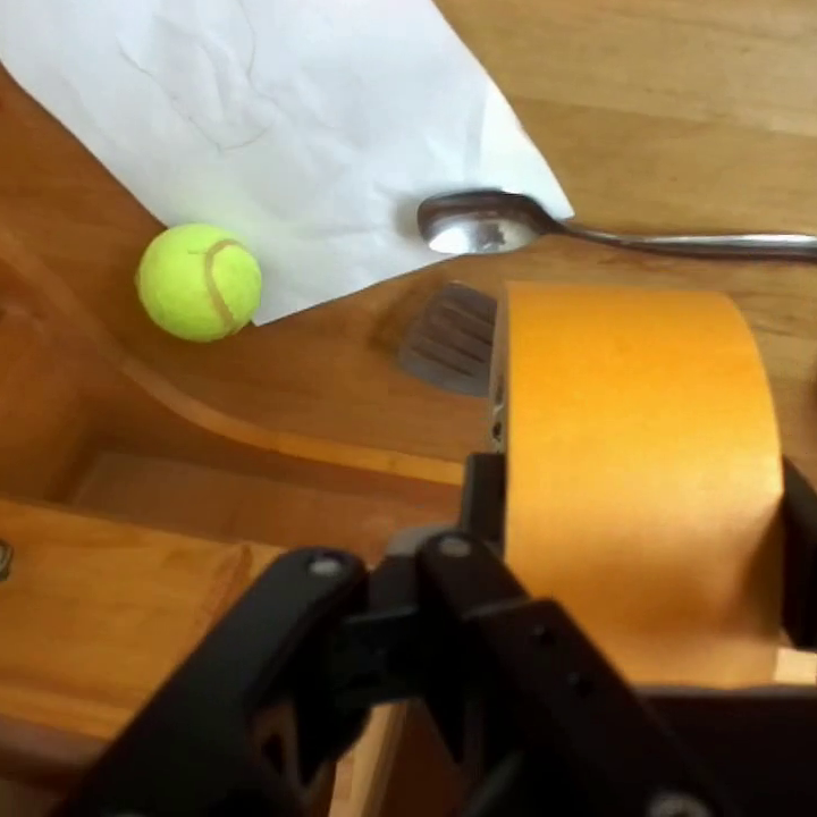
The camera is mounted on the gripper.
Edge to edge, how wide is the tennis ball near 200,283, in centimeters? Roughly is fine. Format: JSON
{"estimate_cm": 6}
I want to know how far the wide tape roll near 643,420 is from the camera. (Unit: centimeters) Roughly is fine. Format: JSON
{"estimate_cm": 15}
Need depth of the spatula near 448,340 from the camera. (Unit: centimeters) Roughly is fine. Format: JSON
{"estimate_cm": 45}
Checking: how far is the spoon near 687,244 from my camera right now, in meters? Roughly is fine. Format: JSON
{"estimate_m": 0.39}
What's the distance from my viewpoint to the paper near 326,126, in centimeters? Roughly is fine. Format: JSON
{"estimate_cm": 38}
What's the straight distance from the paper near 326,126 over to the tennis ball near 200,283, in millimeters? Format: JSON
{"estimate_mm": 102}
